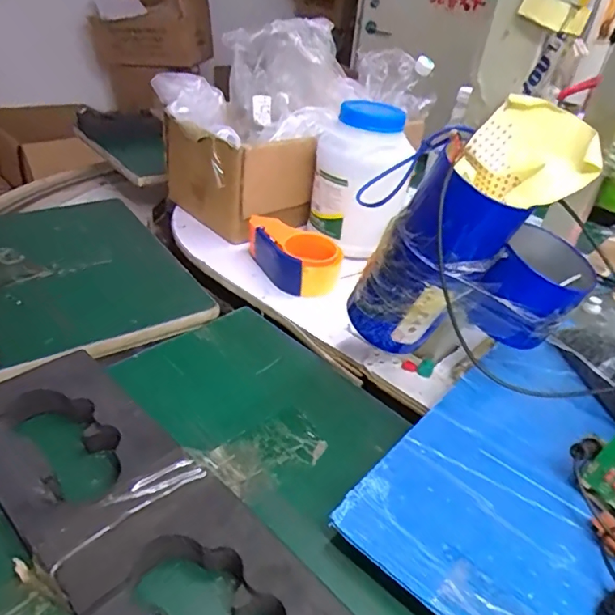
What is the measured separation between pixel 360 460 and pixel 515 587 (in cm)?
16.6

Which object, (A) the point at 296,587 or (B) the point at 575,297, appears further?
(B) the point at 575,297

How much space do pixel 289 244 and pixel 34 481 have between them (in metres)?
0.412

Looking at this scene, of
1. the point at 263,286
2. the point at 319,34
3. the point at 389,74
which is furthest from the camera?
the point at 389,74

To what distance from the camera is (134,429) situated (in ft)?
1.464

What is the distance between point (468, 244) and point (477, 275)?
0.041 m

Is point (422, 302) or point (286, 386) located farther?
point (286, 386)

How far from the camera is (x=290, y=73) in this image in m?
0.806

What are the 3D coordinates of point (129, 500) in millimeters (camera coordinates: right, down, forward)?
(-137, 148, 388)

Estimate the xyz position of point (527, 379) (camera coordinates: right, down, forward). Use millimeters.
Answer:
(238, 78, 547)

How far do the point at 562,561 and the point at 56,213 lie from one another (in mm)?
861

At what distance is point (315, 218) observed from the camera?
78.3 centimetres

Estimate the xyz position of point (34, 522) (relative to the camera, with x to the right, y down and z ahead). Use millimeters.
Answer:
(-202, 159, 374)

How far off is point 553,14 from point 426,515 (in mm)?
399

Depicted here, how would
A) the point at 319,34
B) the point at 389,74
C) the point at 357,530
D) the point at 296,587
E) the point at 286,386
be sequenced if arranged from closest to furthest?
the point at 296,587, the point at 357,530, the point at 286,386, the point at 319,34, the point at 389,74

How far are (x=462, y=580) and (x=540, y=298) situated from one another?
0.250m

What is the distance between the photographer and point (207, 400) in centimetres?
52.2

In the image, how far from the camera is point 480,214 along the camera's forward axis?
41.7 centimetres

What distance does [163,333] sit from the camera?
2.049 ft

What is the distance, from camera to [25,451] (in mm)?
427

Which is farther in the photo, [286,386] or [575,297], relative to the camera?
[286,386]

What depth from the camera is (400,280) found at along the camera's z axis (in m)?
0.473

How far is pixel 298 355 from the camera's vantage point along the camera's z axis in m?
0.589
